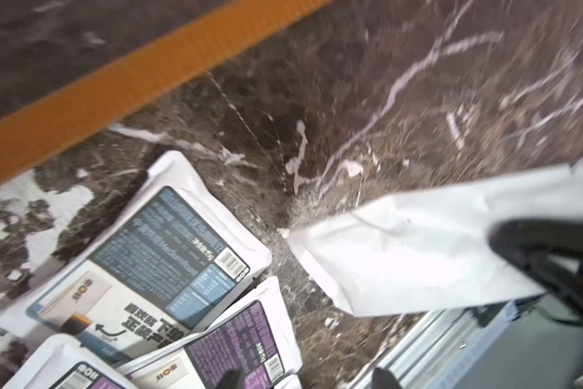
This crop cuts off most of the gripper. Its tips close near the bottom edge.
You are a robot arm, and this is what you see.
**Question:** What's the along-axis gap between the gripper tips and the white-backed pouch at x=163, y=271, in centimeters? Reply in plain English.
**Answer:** The remaining forward travel before the fingers are even with the white-backed pouch at x=163, y=271 is 8.6 cm.

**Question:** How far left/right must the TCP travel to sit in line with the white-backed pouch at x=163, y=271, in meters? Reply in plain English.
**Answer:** Lining my fingers up with the white-backed pouch at x=163, y=271 takes a sideways move of 0.086 m to the left.

